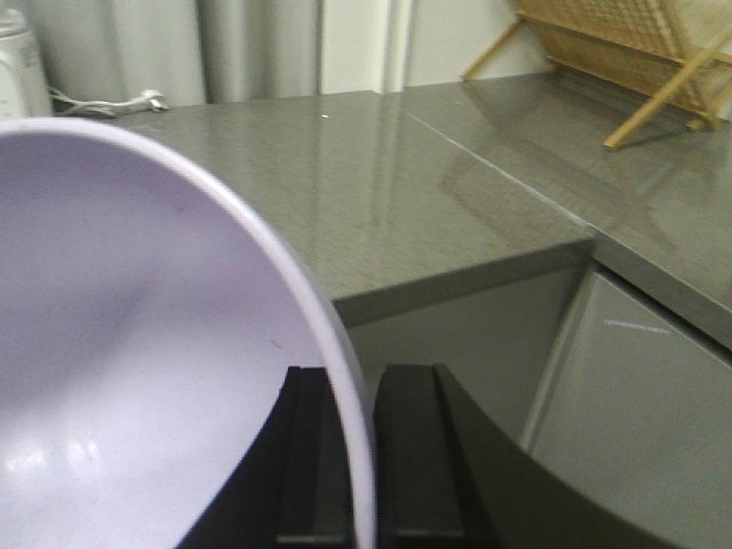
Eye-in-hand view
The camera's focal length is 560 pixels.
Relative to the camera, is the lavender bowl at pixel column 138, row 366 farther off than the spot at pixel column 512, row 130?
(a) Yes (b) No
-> (b)
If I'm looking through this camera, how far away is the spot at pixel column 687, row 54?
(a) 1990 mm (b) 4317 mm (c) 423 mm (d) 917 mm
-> (d)
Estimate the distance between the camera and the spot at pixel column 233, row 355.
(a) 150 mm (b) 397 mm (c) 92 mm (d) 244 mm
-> (a)
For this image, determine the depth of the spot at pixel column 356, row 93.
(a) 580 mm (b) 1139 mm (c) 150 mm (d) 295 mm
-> (b)
